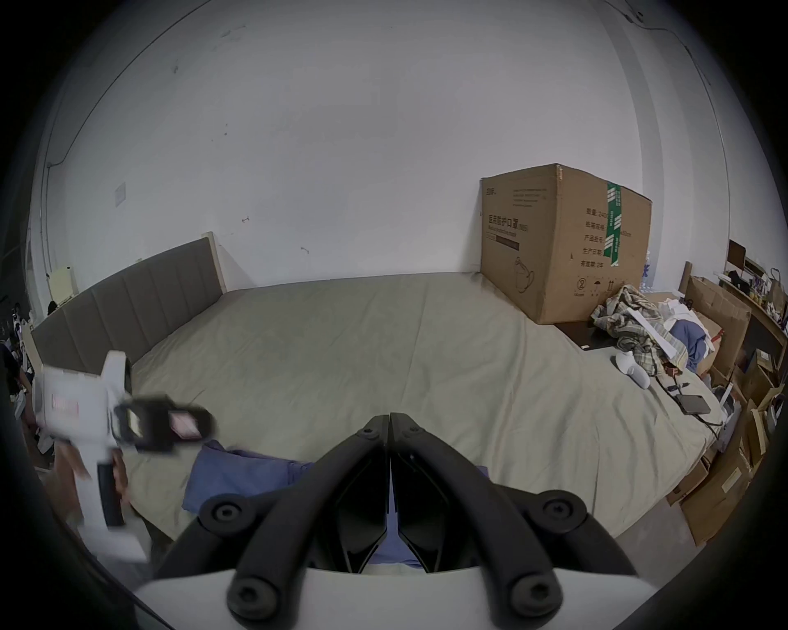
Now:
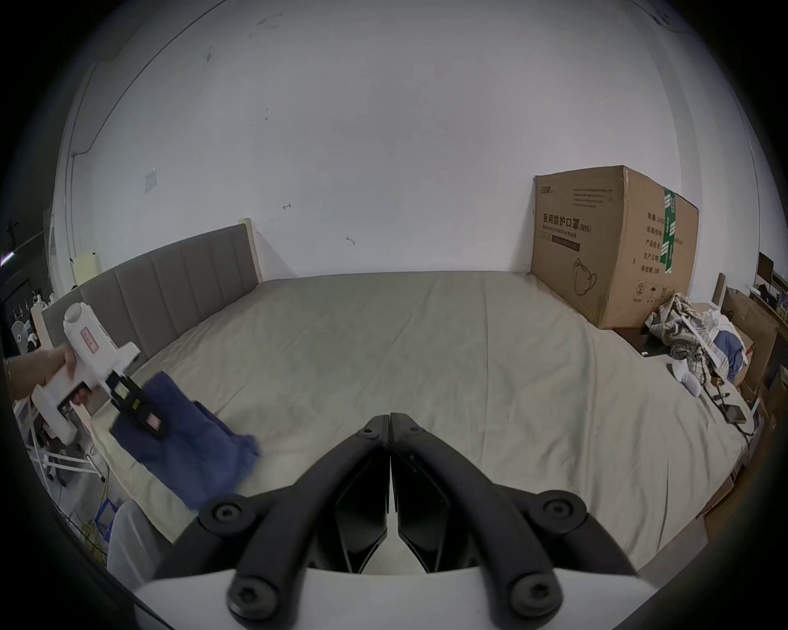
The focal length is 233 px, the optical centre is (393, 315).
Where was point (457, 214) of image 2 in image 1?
[404, 220]
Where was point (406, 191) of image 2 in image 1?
[354, 200]
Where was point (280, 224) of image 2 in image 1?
[239, 237]
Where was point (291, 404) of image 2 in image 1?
[240, 402]
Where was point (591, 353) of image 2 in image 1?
[521, 349]
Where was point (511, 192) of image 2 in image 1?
[457, 195]
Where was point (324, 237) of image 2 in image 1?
[280, 248]
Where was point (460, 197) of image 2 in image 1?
[406, 203]
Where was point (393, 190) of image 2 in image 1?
[342, 200]
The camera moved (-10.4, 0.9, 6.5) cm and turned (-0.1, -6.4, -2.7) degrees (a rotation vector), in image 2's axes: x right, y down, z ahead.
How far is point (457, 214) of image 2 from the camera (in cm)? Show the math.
Same point in image 1: (404, 220)
Lens distortion: too large to triangulate
Depth ≈ 99.9 cm
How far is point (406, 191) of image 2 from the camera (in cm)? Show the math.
Same point in image 1: (354, 200)
Lens distortion: too large to triangulate
Depth ≈ 97.7 cm
